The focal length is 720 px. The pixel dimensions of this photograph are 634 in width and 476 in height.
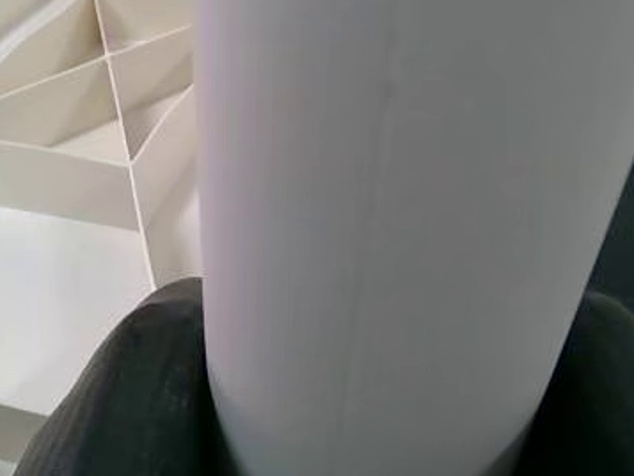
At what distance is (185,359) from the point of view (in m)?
0.066

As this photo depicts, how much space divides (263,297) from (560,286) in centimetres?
2.4

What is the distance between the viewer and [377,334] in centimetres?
5.6

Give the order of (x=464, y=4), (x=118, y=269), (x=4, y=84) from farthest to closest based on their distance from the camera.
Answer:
(x=4, y=84), (x=118, y=269), (x=464, y=4)

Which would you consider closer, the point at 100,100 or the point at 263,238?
the point at 263,238

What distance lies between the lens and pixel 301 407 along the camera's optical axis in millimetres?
60

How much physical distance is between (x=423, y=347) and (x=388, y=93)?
0.020 metres

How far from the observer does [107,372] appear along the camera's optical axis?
64mm

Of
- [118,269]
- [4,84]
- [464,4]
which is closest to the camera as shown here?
[464,4]

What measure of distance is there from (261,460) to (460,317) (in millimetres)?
24

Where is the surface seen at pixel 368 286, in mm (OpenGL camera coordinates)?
(4, -4, -55)

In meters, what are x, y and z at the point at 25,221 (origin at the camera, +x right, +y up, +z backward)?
(-0.123, 0.007, -0.295)

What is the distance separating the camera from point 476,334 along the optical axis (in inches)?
2.24

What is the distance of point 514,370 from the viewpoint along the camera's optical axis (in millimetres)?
61

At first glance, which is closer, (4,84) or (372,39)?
(372,39)

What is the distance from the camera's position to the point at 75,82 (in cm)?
32.8

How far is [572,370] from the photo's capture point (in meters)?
0.066

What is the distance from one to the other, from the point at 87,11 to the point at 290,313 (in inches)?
15.06

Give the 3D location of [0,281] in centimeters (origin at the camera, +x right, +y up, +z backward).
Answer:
(-12.1, -1.6, -26.8)

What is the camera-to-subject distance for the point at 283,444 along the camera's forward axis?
0.063 m

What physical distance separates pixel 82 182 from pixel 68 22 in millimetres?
140

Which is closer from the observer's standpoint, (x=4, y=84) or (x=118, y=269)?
(x=118, y=269)

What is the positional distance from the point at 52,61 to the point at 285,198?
1.146ft
